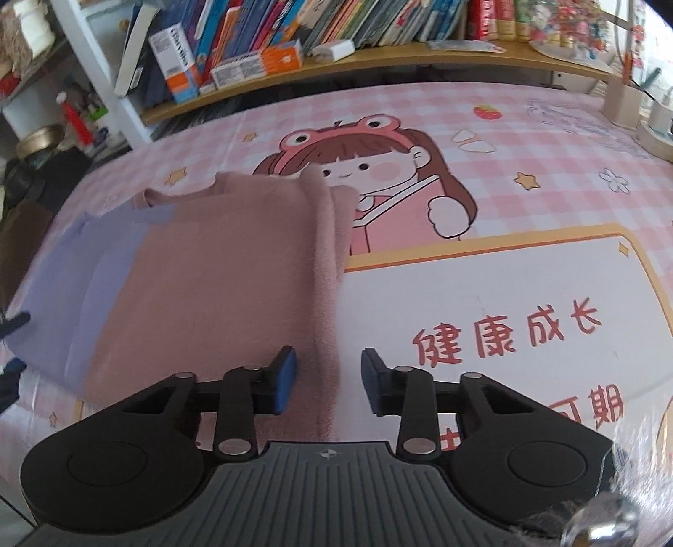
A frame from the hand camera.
> How far away does the surface at (386, 150) sit from the point where this was shot?
The depth is 0.292 metres.
> How far does the surface at (456, 87) sit from the surface at (192, 163)?
I get 0.384 metres.
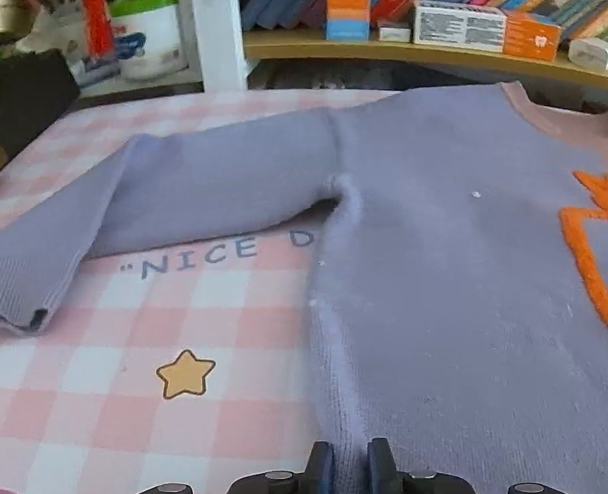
> How far away does the surface at (264, 198) sit from the point where this was shot?
The depth is 0.276 metres.
> How far does the surface at (532, 493) sit from the surface at (592, 348)?
I get 0.122 metres.
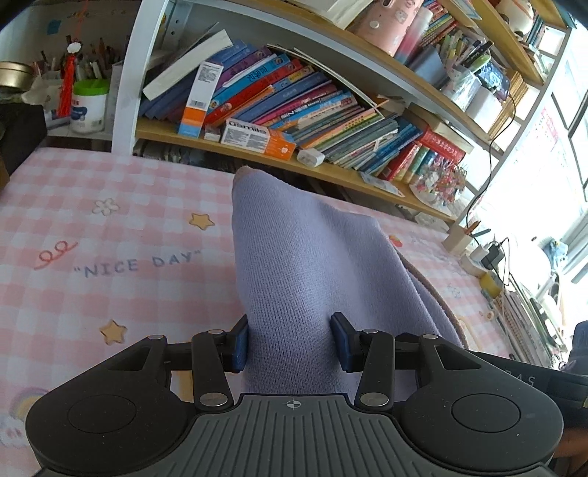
> How far away does the surface at (175, 94) sit from the point where this was shot?
The depth is 0.416 metres.
> How far does the surface at (227, 133) sit from the surface at (227, 64)?
I get 0.141 metres.
